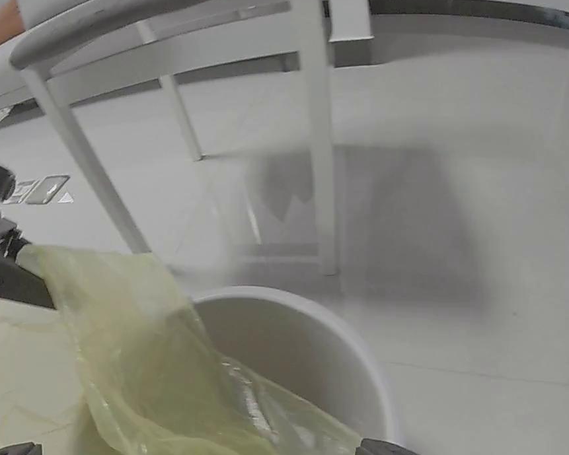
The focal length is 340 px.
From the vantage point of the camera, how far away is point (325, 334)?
23.7 cm

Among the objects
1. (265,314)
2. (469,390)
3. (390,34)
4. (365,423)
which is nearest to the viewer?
(365,423)

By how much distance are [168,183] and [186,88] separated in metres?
0.643

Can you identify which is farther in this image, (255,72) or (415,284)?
(255,72)

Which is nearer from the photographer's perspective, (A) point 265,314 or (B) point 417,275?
(A) point 265,314

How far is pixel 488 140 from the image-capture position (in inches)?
31.42

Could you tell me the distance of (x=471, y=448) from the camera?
0.358 m

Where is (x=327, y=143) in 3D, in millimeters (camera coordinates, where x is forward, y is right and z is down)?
(412, 52, -98)

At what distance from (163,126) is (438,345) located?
99.4 centimetres

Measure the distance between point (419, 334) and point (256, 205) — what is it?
1.314 ft

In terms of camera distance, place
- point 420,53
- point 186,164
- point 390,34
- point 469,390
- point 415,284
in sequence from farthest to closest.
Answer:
point 390,34
point 420,53
point 186,164
point 415,284
point 469,390

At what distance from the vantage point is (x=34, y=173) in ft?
3.386

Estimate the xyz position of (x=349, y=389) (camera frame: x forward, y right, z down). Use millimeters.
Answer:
(223, 48, 109)

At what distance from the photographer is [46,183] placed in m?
0.953

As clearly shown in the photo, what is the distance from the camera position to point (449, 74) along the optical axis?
1.077m

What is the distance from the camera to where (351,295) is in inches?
21.22

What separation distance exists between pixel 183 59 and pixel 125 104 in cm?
115.6

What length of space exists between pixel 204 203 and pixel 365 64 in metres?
0.805

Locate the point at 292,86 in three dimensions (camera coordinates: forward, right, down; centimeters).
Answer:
(112.7, 3.9, -46.5)

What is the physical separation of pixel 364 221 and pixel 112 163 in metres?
0.758

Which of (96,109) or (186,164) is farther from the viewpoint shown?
(96,109)

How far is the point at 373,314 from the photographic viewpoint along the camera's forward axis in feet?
1.678

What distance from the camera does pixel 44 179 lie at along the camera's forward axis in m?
0.982
